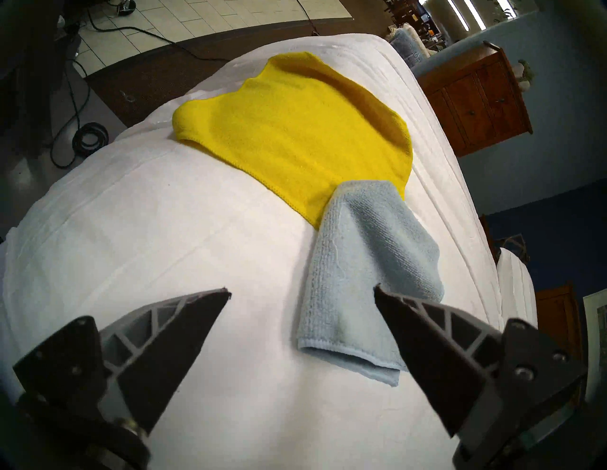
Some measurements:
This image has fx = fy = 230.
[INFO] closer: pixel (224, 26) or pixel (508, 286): Pixel (508, 286).
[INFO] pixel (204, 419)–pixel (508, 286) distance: 1.551 m.
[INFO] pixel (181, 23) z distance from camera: 1.036 m.
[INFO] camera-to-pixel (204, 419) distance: 0.094 m.
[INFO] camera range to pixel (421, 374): 0.072 m.
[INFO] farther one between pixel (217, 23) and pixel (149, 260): Pixel (217, 23).
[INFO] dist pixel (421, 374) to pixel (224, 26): 1.893 m.
